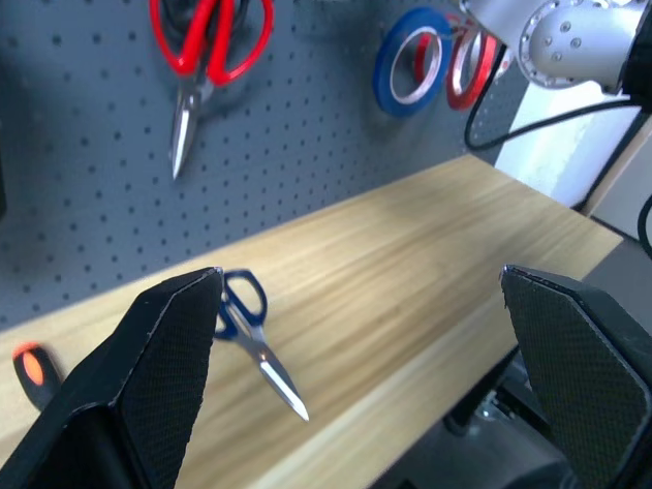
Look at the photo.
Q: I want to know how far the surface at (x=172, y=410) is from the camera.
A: around 2.8 in
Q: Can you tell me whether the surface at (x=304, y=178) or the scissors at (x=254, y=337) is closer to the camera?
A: the scissors at (x=254, y=337)
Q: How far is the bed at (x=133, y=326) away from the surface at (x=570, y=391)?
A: No bed in view, so I can't say.
